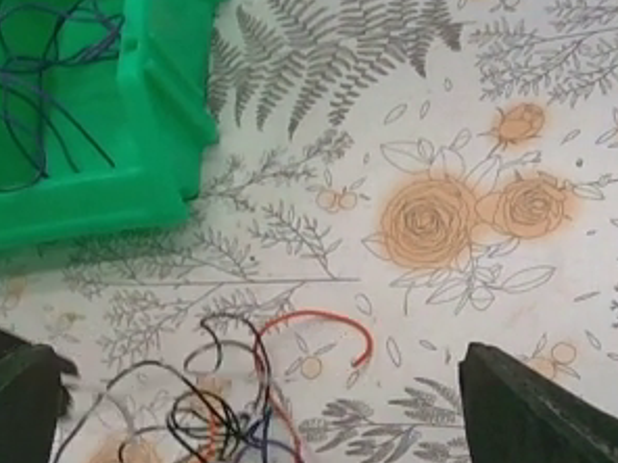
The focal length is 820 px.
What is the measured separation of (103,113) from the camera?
0.436m

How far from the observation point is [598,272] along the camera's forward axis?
1.017 ft

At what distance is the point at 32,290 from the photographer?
1.335ft

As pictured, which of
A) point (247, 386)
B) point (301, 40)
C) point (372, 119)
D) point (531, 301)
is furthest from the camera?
point (301, 40)

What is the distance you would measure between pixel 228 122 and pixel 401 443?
0.182 meters

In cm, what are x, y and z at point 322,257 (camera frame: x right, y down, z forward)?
(0.5, 1.1, 35.5)

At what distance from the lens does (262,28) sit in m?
0.426

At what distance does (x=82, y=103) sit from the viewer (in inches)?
17.51

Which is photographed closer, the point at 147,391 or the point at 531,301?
the point at 531,301

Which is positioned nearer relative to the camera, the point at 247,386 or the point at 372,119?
the point at 247,386

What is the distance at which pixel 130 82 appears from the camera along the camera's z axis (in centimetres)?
33.2

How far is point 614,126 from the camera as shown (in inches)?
13.10

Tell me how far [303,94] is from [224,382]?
0.471 feet

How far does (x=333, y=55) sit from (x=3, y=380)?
0.306 m

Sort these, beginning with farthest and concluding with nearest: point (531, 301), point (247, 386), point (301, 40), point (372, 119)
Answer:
point (301, 40), point (372, 119), point (247, 386), point (531, 301)

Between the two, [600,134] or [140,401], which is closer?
[600,134]

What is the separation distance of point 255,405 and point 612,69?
0.201 m

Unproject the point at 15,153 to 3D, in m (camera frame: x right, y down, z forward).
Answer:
(-0.153, -0.041, 0.420)

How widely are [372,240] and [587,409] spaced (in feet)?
0.783

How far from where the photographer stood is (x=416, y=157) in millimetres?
360

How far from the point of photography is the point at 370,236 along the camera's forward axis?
351mm

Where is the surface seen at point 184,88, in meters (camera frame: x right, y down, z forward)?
(-0.056, -0.064, 0.371)
